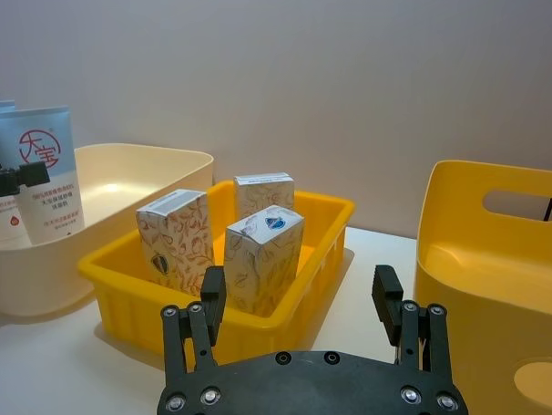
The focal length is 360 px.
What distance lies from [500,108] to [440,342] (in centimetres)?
36.7

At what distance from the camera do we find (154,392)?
262 mm

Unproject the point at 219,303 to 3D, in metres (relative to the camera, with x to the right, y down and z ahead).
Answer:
(-0.025, 0.042, 0.157)

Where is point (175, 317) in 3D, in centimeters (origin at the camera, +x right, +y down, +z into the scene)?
(-4.1, 4.5, 14.6)

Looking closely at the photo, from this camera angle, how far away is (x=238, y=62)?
503 millimetres

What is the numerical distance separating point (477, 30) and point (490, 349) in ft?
1.144

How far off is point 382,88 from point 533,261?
0.902 feet

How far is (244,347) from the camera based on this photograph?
9.52 inches

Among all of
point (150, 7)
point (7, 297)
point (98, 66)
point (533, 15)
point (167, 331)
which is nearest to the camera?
point (167, 331)

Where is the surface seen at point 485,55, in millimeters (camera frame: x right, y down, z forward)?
(231, -168, 389)

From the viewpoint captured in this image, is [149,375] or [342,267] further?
[342,267]

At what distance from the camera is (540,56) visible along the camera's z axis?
37.1cm

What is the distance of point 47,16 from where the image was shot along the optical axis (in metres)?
0.609

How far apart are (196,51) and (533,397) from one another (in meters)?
0.550

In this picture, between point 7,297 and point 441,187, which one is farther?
point 441,187

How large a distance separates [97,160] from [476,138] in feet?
1.915

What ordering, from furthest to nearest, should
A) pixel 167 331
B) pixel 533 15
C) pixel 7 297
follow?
1. pixel 533 15
2. pixel 7 297
3. pixel 167 331

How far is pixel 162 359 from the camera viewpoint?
0.288 meters

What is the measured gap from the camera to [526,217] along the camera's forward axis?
1.420ft

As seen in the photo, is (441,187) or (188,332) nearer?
(188,332)

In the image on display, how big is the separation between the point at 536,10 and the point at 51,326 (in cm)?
56.2

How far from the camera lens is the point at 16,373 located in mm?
276

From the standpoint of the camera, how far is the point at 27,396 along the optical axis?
25.9 cm
